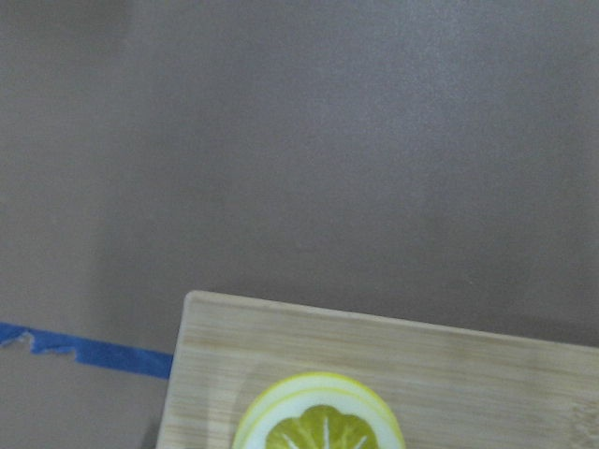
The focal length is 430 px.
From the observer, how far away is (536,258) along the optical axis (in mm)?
190

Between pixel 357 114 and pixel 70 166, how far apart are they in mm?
133

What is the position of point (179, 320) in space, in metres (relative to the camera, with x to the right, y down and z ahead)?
(-0.052, 0.041, 0.184)

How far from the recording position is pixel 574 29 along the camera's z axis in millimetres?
209

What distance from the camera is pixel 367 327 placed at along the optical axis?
0.17 meters

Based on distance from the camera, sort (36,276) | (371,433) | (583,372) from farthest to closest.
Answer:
1. (36,276)
2. (583,372)
3. (371,433)

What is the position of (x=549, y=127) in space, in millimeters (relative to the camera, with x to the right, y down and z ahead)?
(116, -44, 201)

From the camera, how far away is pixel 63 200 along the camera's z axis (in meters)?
0.19

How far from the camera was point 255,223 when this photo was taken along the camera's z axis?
19.2cm

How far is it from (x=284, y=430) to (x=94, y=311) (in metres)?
0.10

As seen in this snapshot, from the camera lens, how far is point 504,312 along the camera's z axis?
185 mm

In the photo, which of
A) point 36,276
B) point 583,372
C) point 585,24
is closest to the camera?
point 583,372

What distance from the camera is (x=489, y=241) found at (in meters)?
0.19

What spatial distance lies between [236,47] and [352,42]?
0.183 feet

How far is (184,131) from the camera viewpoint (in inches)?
7.86

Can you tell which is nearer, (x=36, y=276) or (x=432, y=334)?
(x=432, y=334)

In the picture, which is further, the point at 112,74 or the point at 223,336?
the point at 112,74

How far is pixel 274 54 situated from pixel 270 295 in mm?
113

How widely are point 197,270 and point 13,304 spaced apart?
0.08 metres

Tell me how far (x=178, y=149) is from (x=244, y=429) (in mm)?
122

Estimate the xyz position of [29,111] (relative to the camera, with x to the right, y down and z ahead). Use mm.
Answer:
(-126, -52, 201)

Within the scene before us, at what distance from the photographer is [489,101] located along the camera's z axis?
0.20 metres
